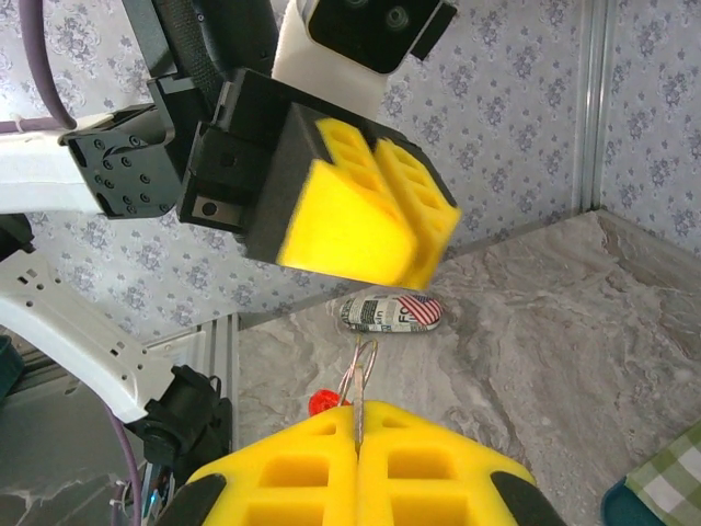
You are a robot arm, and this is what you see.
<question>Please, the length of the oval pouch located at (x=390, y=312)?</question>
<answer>160 mm</answer>
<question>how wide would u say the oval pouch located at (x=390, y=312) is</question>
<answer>59 mm</answer>
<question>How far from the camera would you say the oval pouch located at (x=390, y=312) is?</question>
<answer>653 mm</answer>
